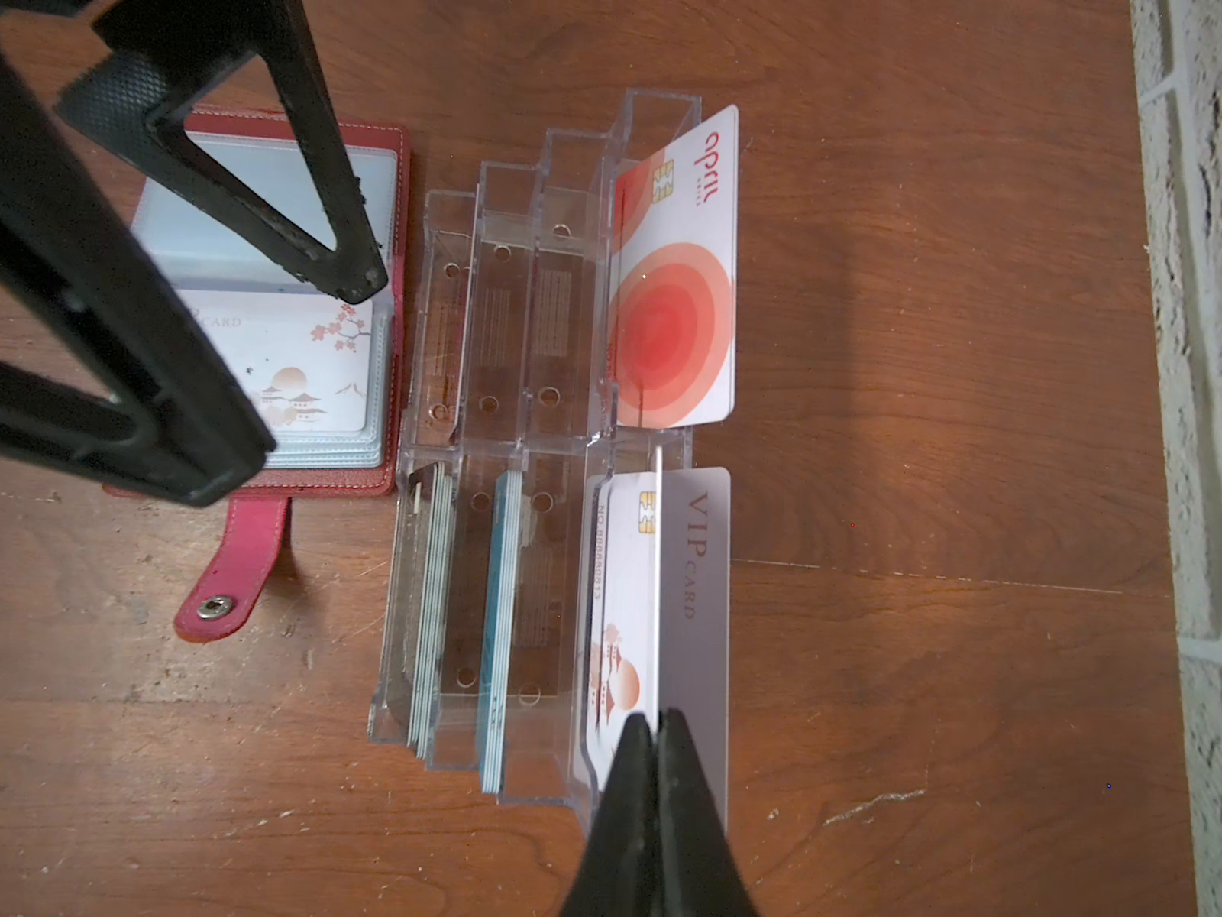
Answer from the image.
Prompt: Suppose someone pokes the blossom-printed white card at (x=294, y=341) so it slides left in the picture; does it go toward the centre or away from the centre of the frame?
Response: Away from the centre

Prompt: Which side of the red VIP card at (x=676, y=205), right or left as the camera sees it, would you poke so that it slides farther from the blossom-printed white card at (x=294, y=341)?
Response: Left

